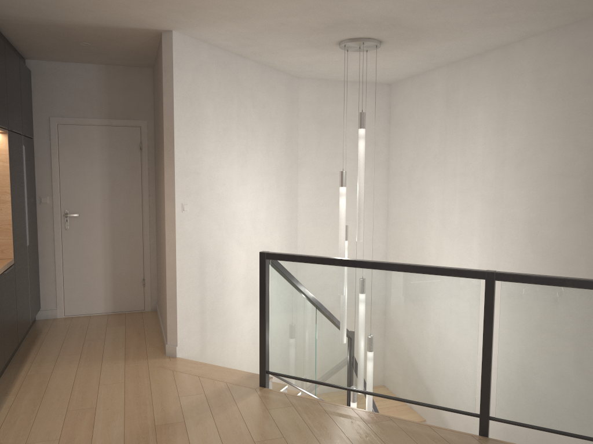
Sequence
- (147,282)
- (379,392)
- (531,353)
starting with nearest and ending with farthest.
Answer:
(531,353)
(379,392)
(147,282)

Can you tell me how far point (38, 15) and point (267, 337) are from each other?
9.44ft

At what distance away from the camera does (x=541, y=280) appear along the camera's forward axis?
113 inches

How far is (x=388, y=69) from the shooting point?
5.59m

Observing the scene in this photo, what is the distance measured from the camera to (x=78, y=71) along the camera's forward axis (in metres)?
5.37

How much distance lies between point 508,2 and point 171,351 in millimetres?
3679

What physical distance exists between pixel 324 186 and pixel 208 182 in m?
2.05

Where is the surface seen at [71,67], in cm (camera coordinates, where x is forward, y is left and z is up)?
(534, 234, 161)

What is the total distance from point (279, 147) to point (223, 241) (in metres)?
1.45

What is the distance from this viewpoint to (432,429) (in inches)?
124

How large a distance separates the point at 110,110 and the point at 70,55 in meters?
0.69

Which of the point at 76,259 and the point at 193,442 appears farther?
the point at 76,259

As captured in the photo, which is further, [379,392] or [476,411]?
[476,411]

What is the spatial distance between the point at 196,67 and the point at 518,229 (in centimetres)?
310

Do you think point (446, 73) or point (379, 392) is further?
point (446, 73)

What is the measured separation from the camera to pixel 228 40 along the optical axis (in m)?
4.42

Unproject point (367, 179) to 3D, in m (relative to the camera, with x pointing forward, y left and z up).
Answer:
(6.52, -0.90, 0.54)

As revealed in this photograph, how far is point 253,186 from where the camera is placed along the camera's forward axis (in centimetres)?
533

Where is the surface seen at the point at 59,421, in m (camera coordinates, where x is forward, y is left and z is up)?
(3.22, 1.49, -1.26)

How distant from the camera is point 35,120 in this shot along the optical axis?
17.3ft

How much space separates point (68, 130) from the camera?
5388 millimetres

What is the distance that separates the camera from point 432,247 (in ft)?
18.7

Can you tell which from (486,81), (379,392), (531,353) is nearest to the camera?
(531,353)
